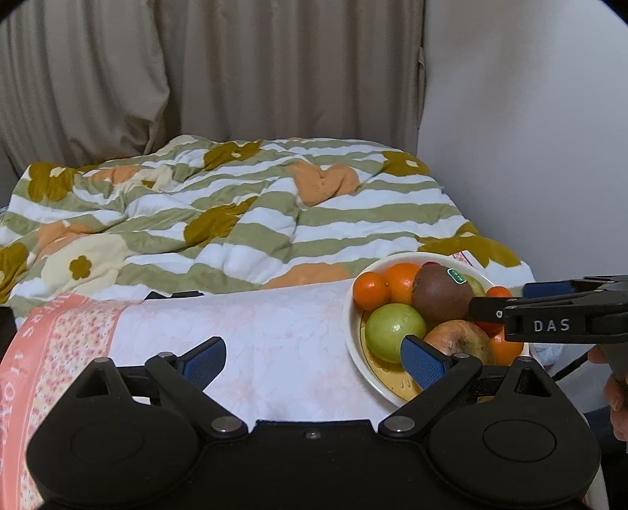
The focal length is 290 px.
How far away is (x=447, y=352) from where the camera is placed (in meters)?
0.20

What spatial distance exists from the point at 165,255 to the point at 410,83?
3.854 feet

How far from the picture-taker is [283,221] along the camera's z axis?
690mm

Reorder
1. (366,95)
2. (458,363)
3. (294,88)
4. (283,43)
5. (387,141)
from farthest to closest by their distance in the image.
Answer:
(387,141)
(366,95)
(294,88)
(283,43)
(458,363)

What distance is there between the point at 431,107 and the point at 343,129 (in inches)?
17.48

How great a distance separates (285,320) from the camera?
299 millimetres

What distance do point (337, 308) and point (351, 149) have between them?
3.035 feet

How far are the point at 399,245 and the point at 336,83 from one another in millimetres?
943

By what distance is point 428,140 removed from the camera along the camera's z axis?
111.7cm

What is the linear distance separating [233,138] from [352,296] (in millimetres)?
1242

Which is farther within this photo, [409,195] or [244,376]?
[409,195]

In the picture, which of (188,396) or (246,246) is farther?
(246,246)

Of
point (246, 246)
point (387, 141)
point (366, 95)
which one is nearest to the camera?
point (246, 246)

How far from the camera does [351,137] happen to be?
1319mm

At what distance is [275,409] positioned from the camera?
0.23m

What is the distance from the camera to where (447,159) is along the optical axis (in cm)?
101.3

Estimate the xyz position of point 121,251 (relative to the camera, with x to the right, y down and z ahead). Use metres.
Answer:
(-0.479, -0.054, 0.616)

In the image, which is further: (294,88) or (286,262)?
(294,88)

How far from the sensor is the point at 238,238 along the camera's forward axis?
59.7 cm

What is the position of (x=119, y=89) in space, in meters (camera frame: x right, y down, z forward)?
(-0.791, -0.749, 0.816)

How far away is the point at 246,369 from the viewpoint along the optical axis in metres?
0.26

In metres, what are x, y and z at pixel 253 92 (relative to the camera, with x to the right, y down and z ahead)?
(-0.262, -0.796, 1.095)

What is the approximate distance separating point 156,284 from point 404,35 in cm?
133.8
